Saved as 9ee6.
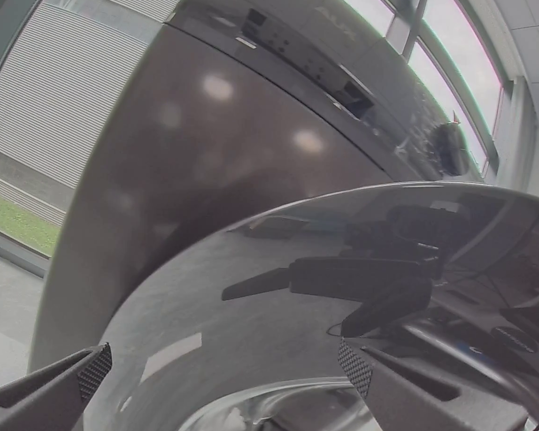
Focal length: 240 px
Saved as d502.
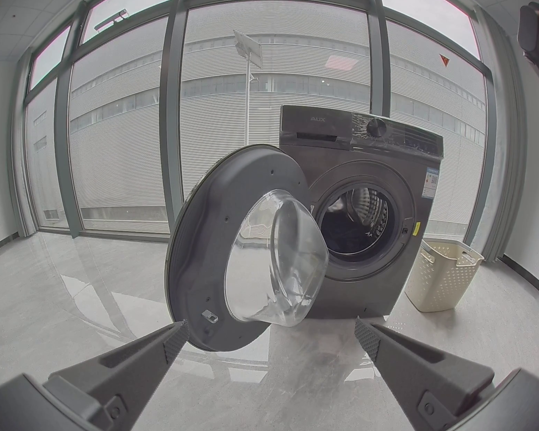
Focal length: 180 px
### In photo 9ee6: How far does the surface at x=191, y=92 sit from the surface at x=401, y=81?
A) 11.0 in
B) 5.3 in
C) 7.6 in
C

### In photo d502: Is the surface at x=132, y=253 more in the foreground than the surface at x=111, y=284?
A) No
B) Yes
A

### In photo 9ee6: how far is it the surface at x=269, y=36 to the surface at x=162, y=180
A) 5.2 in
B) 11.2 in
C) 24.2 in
A

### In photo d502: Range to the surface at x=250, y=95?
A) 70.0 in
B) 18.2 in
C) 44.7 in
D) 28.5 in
C

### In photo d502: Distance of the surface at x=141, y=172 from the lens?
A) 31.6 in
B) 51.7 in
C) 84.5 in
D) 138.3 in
B

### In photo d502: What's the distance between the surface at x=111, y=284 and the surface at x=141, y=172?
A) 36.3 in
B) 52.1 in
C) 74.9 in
A

